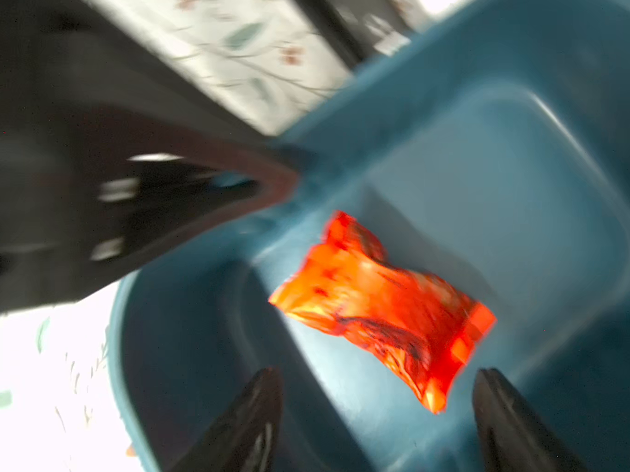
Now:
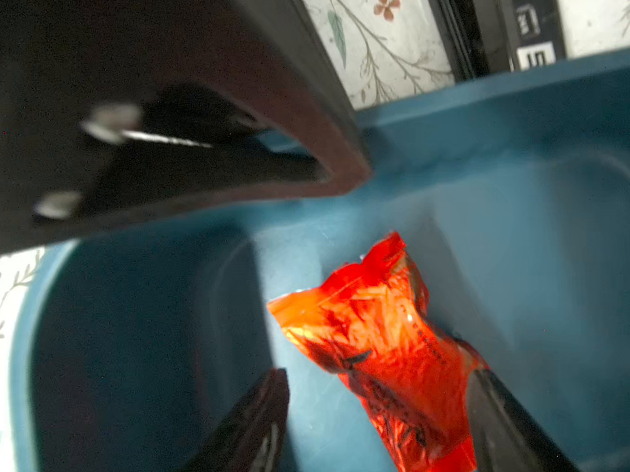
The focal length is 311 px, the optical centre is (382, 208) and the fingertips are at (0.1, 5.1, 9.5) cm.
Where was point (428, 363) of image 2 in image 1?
[392, 292]
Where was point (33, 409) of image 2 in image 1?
[134, 409]
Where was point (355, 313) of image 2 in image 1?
[330, 279]
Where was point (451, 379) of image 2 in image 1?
[413, 298]
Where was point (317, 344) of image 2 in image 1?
[313, 312]
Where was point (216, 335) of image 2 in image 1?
[249, 345]
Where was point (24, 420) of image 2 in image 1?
[130, 420]
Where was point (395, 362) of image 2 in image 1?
[371, 303]
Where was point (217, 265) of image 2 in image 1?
[233, 294]
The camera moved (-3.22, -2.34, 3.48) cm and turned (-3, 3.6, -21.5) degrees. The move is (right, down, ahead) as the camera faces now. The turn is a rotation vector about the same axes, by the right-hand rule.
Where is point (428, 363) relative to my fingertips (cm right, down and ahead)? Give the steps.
Match in image 1: (392, 292)
Lens distortion: small
With the camera's turn undone = (392, 292) rotated by (3, -3.6, 21.5) degrees = (345, 270)
Parallax in y = 270 - 363 = -93 px
Pixels from centre = 270 - 208 = 62 px
Depth = (focal length * move down - pixels from centre * move ahead) / parallax = (311 * (-2.34) - 62 * 3.48) / (-93) = (-727.74 - 215.76) / (-93) = -943.5 / (-93) = 10.1 cm
Right of the camera ≈ 1.5 cm
Down from the camera ≈ 4.7 cm
From the fingertips = (right, down, depth) - fingertips = (1.5, 4.7, 10.1) - (0.1, 5.1, 9.5) = (1.4, -0.4, 0.6) cm
Would closing now pinch that exact spot? maybe
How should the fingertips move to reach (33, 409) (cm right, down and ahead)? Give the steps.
Match in image 1: (134, 409)
Lens distortion: small
With the camera's turn undone = (134, 409) rotated by (3, -3.6, 21.5) degrees = (50, 288)
Parallax in y = 288 - 409 = -121 px
Pixels from centre = 288 - 208 = 80 px
Depth = (focal length * move down - pixels from centre * move ahead) / parallax = (311 * (-2.34) - 80 * 3.48) / (-121) = (-727.74 - 278.4) / (-121) = -1006.14 / (-121) = 8.3 cm
Right of the camera ≈ -9.3 cm
Down from the camera ≈ 5.1 cm
From the fingertips = (right, down, depth) - fingertips = (-9.3, 5.1, 8.3) - (0.1, 5.1, 9.5) = (-9.4, 0.0, -1.2) cm
Would closing now pinch that exact spot? no
